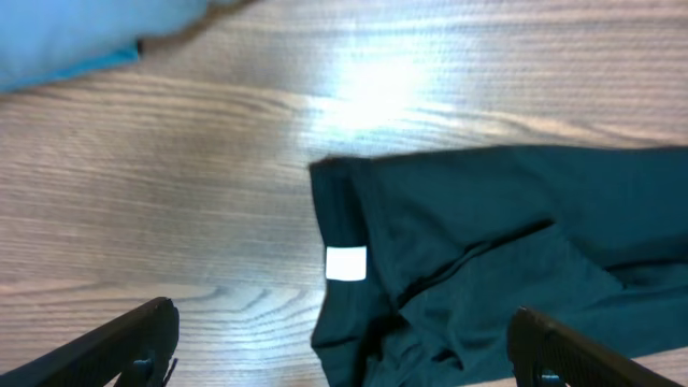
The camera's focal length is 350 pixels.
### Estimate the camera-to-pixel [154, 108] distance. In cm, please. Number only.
25.4

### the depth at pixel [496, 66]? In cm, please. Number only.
27.5

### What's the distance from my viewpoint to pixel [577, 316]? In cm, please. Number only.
32.5

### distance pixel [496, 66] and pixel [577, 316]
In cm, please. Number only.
24.4

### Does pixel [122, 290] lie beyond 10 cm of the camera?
Yes

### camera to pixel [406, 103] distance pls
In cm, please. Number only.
27.4

